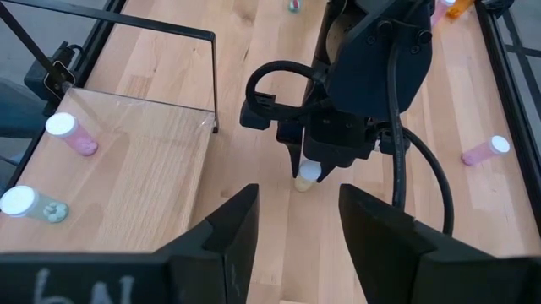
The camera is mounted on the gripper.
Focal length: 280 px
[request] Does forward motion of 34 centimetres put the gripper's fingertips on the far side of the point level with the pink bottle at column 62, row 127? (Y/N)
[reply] Y
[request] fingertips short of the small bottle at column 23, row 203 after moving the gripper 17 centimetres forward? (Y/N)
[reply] N
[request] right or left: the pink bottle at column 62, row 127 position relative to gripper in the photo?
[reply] left
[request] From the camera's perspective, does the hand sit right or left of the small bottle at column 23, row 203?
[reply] right
